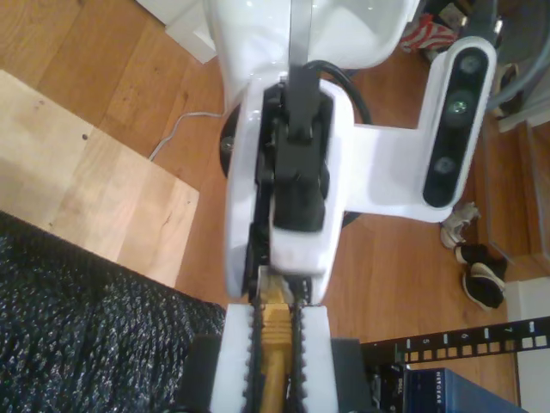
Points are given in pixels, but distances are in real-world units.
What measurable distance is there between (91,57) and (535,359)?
3297mm

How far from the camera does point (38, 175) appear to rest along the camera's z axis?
60.7 centimetres

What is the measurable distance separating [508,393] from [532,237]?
3.828 feet

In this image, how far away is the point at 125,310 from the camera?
519 millimetres

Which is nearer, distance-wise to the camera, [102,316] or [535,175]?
[102,316]

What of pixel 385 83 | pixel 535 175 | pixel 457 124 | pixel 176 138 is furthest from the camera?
pixel 535 175

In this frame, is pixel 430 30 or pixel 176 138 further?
pixel 430 30

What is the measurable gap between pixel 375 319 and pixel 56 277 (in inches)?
90.41

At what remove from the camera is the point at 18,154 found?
1.964 feet

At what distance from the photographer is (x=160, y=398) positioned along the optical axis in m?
0.52

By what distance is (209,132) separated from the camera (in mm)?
2144

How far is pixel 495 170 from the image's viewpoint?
421.2cm

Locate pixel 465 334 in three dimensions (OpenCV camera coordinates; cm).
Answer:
(19.0, 13.4, 54.4)

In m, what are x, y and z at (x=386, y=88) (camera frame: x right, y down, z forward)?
(0.695, -0.772, 3.484)

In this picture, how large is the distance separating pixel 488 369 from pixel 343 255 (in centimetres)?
150.4

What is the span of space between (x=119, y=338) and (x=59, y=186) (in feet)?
0.72

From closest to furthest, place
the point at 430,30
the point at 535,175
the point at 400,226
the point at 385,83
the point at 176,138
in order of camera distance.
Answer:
1. the point at 176,138
2. the point at 400,226
3. the point at 385,83
4. the point at 430,30
5. the point at 535,175

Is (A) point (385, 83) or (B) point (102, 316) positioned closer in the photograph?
(B) point (102, 316)

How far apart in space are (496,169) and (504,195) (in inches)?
8.73

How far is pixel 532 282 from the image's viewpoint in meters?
3.90

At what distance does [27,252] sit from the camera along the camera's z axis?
1.527 ft

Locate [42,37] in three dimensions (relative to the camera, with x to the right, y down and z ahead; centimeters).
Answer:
(-77.7, -54.4, 171.6)

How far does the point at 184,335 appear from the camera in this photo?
559mm
